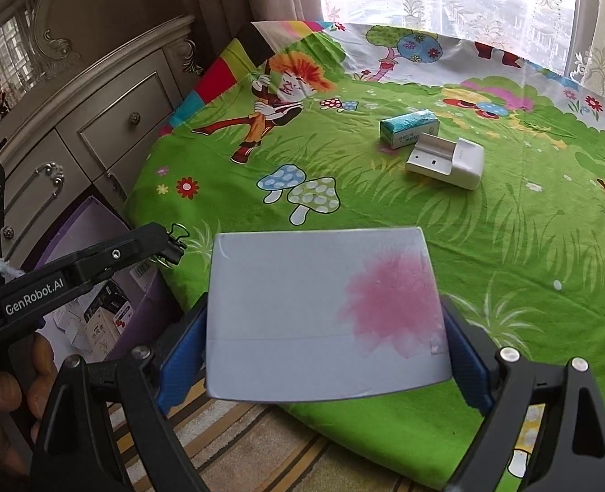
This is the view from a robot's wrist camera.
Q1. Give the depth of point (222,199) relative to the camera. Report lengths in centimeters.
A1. From the lens, point (222,199) is about 29.8 cm away.

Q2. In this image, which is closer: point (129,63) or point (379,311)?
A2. Weighing point (129,63) against point (379,311) for camera distance, the nearer is point (379,311).

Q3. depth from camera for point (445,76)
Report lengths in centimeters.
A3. From the lens, point (445,76) is about 40.1 cm away.

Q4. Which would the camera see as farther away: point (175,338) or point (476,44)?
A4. Of the pair point (175,338) and point (476,44), the one farther out is point (476,44).

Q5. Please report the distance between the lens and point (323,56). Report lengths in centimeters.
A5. The distance between the lens and point (323,56) is 43.6 cm.

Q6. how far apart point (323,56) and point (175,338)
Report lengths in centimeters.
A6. From point (323,56) to point (175,338) it is 53.0 cm.

